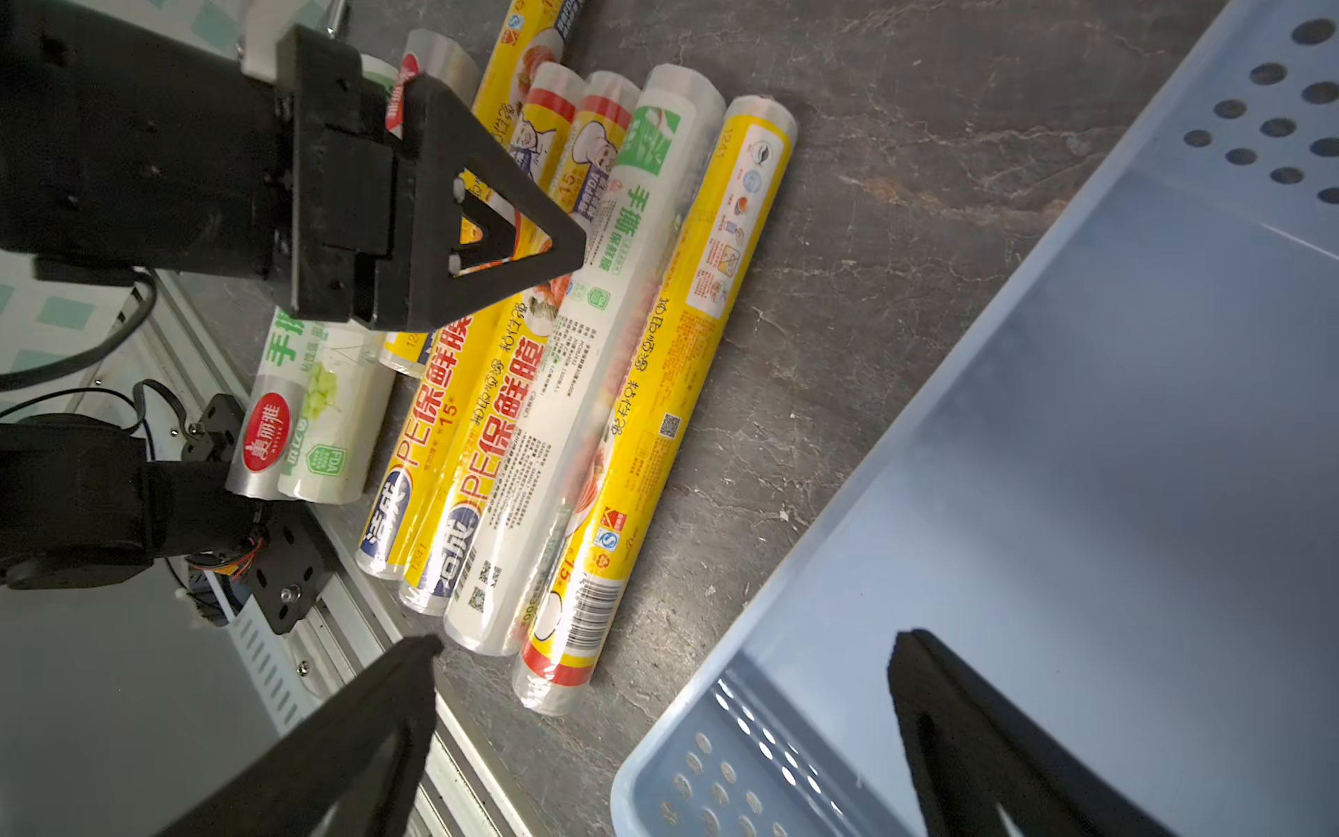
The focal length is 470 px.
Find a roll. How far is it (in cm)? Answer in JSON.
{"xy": [681, 106], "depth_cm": 24.6}
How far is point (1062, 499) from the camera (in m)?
0.203
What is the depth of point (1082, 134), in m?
0.219
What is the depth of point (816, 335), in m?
0.250
